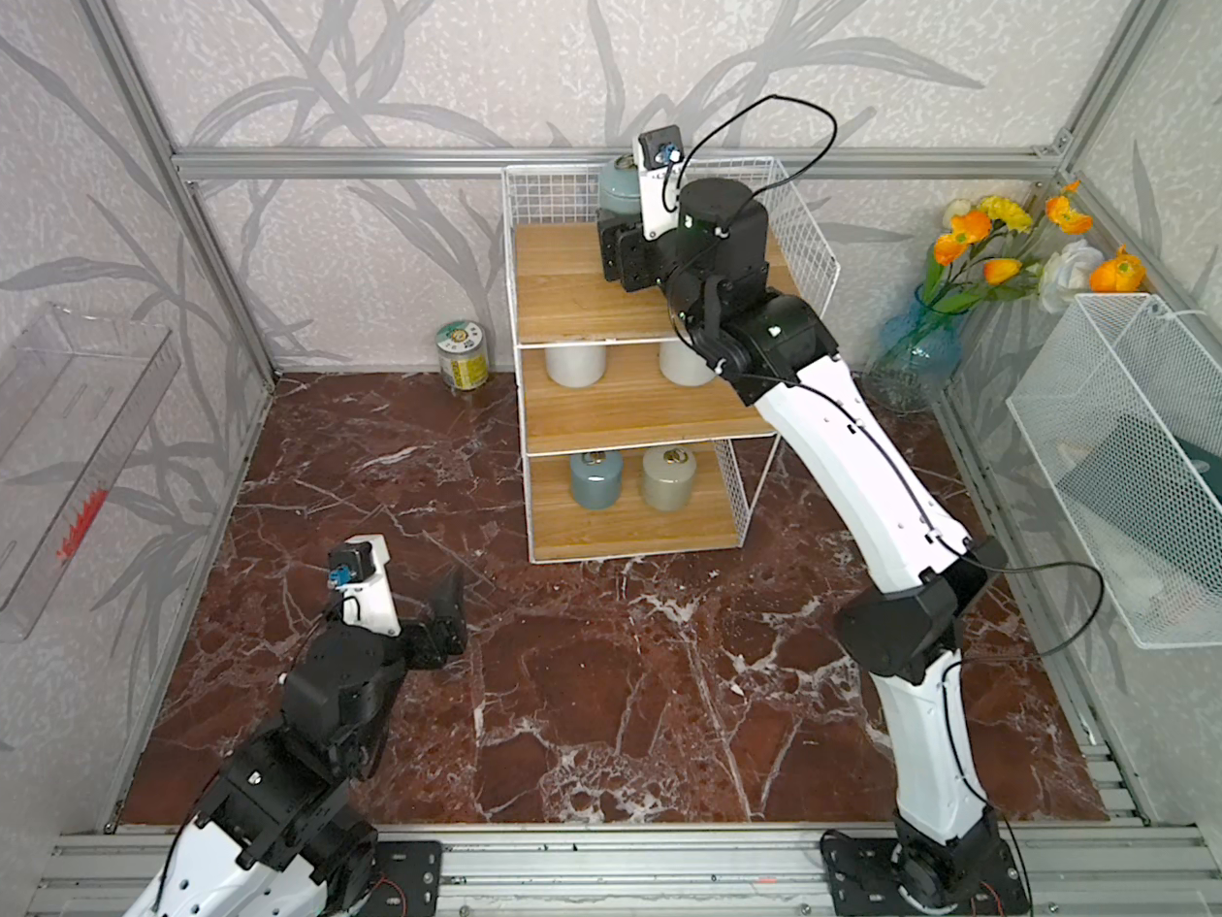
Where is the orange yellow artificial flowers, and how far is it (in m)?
(990, 248), 1.058 m
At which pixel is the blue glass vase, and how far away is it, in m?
(914, 362), 1.126 m
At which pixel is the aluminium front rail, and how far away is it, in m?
(1170, 878), 0.764 m
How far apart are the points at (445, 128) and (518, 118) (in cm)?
9.8
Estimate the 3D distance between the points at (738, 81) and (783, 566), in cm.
64.4
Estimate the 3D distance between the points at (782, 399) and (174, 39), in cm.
83.7
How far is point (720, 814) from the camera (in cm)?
79.5
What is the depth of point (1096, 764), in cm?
84.7
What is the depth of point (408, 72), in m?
0.892
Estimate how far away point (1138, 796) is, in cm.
84.6
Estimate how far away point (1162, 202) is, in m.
0.833
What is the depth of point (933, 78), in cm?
90.1
